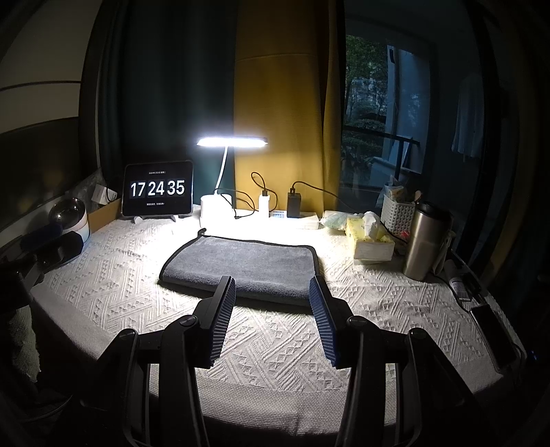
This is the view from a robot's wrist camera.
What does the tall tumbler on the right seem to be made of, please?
It seems to be made mostly of metal, perhaps stainless steel, with a dark lid.
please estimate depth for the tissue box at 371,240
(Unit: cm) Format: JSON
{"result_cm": 41.3}
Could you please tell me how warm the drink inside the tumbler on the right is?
I'm sorry, but the photo can't show the temperature of anything inside the tumbler, or whether it holds a drink at all.
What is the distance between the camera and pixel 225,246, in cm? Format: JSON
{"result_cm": 49.5}
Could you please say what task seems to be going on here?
The gripper seems to be about to handle or fold the grey cloth lying on the table, though the exact task isn't certain.
